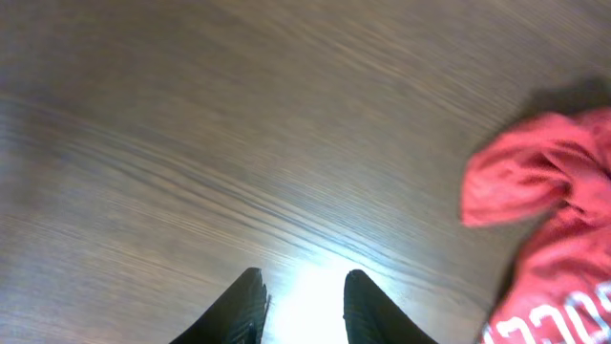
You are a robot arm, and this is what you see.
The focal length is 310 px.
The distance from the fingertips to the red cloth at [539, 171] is 31.6 cm.
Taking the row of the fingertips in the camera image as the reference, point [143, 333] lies below it.
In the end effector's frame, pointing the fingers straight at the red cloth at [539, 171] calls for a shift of 23.3 cm to the right and 5.5 cm down.
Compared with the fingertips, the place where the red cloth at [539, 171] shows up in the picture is higher.
